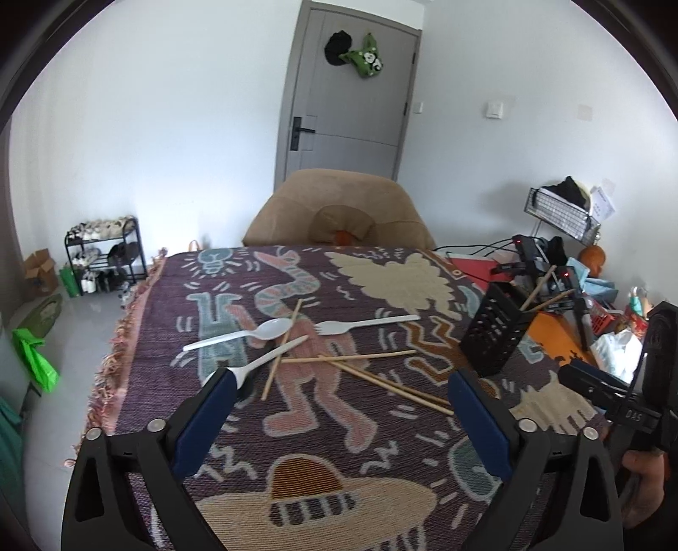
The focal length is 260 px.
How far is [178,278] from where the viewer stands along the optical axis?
42.7cm

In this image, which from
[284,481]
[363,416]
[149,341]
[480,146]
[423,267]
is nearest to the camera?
[284,481]

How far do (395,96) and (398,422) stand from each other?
194.5 centimetres

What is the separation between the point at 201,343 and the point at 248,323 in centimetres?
7.8

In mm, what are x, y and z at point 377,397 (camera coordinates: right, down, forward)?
(44, 122, 292)

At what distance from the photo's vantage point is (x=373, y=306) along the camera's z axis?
44.5 cm

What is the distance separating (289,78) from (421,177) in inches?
42.42

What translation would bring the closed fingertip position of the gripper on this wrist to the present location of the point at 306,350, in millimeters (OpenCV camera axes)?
(-46, 38, 205)

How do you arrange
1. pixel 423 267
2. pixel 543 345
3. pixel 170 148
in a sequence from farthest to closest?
pixel 170 148 > pixel 423 267 > pixel 543 345

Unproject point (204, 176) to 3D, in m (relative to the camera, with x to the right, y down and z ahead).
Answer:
(-0.888, -0.769, 1.410)

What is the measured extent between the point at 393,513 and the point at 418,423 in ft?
0.365

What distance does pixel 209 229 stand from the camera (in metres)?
1.630

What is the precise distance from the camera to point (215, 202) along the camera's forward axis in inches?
60.54

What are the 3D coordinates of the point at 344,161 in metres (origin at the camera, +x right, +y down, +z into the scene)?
(0.022, -0.920, 1.633)

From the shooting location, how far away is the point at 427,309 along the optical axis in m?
0.459

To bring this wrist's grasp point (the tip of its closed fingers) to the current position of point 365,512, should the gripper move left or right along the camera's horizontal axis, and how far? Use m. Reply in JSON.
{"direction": "right", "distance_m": 0.023}

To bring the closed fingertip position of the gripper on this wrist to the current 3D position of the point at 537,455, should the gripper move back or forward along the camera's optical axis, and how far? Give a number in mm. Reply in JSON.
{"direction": "back", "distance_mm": 84}

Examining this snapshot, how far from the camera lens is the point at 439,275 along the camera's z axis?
0.585 meters

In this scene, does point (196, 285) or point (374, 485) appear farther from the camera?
point (196, 285)

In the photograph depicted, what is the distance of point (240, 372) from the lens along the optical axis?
0.278m

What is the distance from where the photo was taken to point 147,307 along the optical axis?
34.1 centimetres

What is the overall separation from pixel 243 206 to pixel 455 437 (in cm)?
176.0

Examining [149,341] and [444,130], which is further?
[444,130]

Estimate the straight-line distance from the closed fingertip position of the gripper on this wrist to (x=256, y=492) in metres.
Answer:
0.168

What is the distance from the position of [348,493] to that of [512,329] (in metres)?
0.269

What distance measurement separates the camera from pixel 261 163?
4.881 feet

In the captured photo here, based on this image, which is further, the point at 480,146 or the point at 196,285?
the point at 480,146
